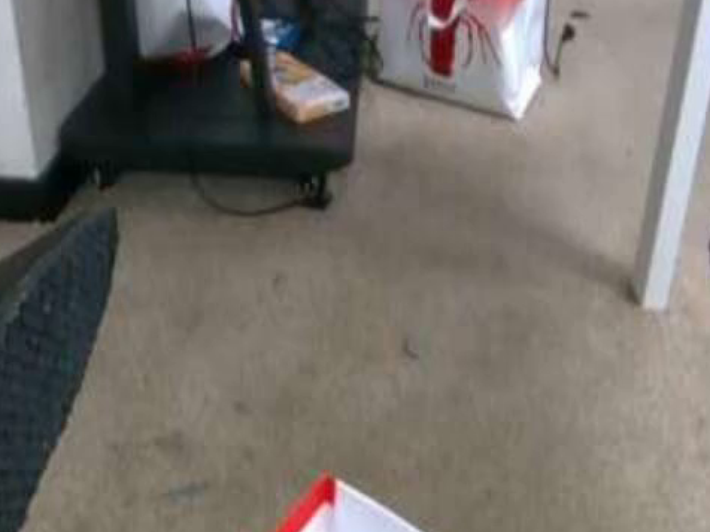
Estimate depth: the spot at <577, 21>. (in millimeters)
Approx. 1699 mm
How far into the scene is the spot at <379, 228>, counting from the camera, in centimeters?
Approx. 99.7 cm
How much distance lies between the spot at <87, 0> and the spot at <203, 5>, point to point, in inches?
Approx. 6.9 in
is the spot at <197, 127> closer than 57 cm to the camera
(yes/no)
No
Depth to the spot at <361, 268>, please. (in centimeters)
Approx. 92.5 cm
